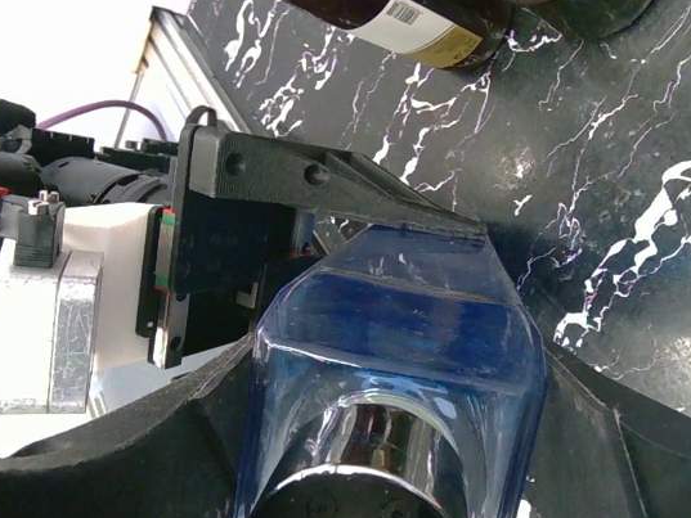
<question>Next: the surface at <322, 311> or the surface at <620, 175>, which is closer to the camera?</question>
<answer>That's the surface at <322, 311>.</answer>
<question>Next: the surface at <501, 64> or the surface at <335, 401>, which is closer to the camera?</question>
<answer>That's the surface at <335, 401>.</answer>
<question>Next: the surface at <175, 37> or the surface at <113, 274>, which is closer to the camera?</question>
<answer>That's the surface at <113, 274>.</answer>
<question>Now find how far the surface at <501, 64> is from the surface at <620, 175>. [centimetres] No need to be exact.</question>
<answer>Roughly 11 cm.</answer>
